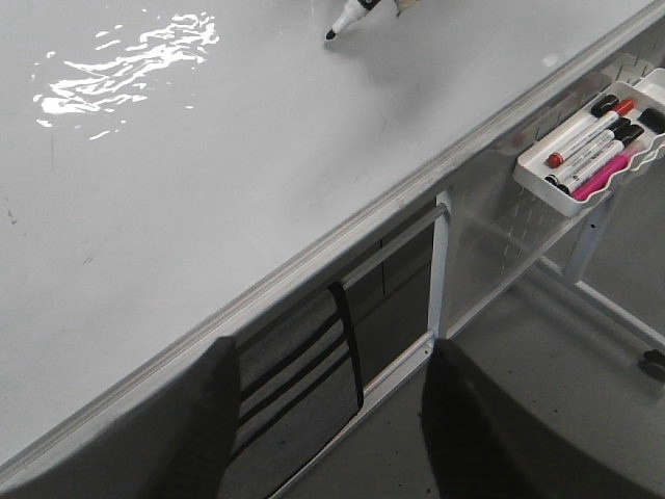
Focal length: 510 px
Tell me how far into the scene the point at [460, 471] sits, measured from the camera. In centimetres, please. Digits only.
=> 9.0
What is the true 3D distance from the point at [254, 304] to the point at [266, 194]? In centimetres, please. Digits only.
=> 7.0
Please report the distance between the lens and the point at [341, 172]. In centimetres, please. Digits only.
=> 34.4
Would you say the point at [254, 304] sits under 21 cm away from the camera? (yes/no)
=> no
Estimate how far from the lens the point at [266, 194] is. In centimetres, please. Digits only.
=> 32.0
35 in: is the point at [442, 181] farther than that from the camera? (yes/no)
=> no
